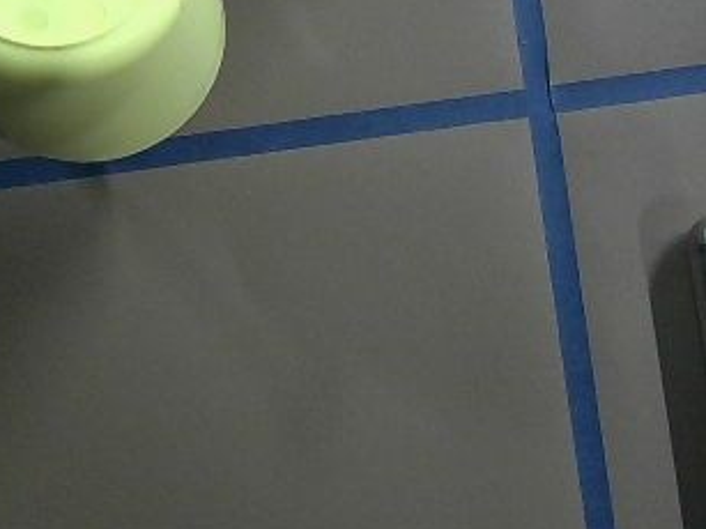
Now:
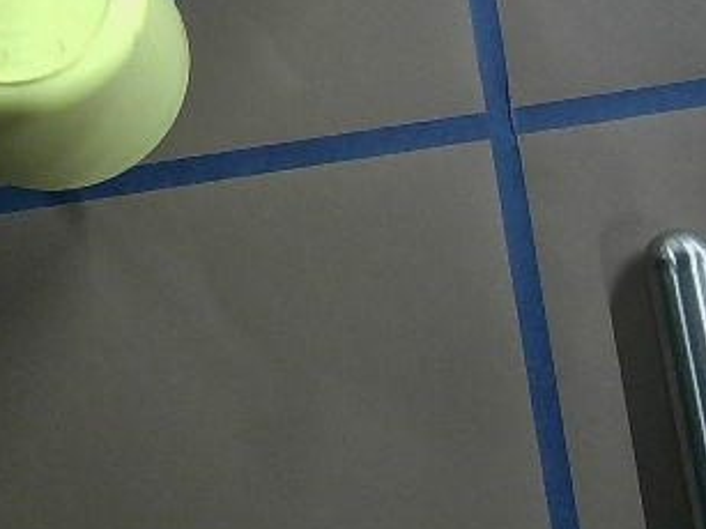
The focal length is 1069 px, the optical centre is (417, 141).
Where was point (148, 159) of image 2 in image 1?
[181, 131]
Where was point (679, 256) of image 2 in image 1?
out of view
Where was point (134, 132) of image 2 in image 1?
[170, 102]
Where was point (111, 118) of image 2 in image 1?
[149, 87]
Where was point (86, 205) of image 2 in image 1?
[110, 179]
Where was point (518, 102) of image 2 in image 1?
[558, 79]
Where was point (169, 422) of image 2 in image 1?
[193, 402]
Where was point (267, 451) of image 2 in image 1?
[294, 435]
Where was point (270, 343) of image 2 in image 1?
[298, 324]
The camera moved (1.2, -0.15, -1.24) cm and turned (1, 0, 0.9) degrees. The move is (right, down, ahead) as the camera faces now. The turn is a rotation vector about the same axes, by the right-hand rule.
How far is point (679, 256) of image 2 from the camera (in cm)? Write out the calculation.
Same point in image 1: out of view, so can't triangulate
Estimated depth ≈ 36.3 cm
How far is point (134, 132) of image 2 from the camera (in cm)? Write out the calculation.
Same point in image 1: (170, 102)
Lens distortion: small
Without the rotation = (170, 102) rotated by (-1, 0, -0.9) degrees = (170, 125)
Disparity in x = 170 - 134 = 36 px
Pixels from centre = 170 - 417 = -247 px
Depth = (focal length · move right - pixels from centre · move ahead) / disparity = (1069 · 1.2 - (-247) · (-1.24)) / 36 = (1282.8 - 306.28) / 36 = 976.52 / 36 = 27.1 cm
